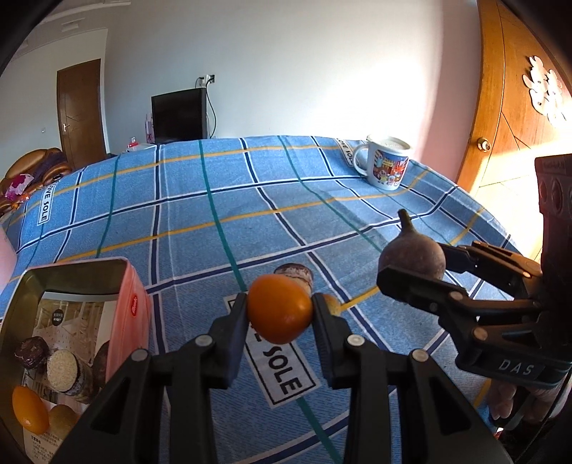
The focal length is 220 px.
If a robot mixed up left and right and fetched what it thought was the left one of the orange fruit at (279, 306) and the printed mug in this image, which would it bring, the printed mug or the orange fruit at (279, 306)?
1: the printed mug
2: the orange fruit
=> 1
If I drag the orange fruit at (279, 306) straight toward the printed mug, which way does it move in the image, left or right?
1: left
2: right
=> 2
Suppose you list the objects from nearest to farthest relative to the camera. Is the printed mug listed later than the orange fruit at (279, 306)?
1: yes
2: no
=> 1
